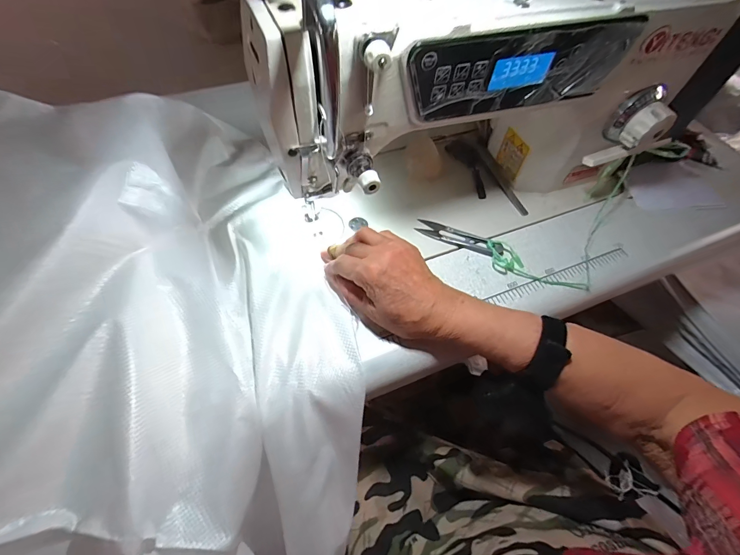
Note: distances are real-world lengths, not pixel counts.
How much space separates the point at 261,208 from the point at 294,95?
0.615 feet

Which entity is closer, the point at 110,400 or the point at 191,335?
the point at 110,400

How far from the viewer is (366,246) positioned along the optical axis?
35.3 centimetres

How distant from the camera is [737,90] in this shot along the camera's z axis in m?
0.868

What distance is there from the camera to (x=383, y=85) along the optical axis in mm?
256

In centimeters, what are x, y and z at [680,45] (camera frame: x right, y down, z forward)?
(27.0, -20.2, 31.1)

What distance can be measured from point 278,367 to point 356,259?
12.0cm

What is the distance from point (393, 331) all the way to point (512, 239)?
0.605 ft

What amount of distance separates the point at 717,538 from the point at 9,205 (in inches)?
21.18

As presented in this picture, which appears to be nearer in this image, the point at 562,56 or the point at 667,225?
the point at 562,56

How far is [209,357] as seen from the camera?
12.15 inches

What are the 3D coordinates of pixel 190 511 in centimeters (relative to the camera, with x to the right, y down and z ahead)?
(-13.2, 17.1, 26.8)

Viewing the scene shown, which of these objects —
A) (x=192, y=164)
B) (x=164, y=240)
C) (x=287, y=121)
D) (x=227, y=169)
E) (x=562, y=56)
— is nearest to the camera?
(x=287, y=121)

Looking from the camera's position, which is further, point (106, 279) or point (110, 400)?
point (106, 279)

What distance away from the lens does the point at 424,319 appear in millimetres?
322

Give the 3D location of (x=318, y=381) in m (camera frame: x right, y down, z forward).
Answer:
(-0.046, 0.094, 0.328)

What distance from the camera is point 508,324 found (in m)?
0.317

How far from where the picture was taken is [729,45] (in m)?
0.375

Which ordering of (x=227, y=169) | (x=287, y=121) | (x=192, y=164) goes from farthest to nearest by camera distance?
(x=227, y=169) > (x=192, y=164) > (x=287, y=121)

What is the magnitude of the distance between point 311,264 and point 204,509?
224 mm

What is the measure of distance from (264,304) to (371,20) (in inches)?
9.76

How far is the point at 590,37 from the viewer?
0.276 metres

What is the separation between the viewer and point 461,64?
0.855ft
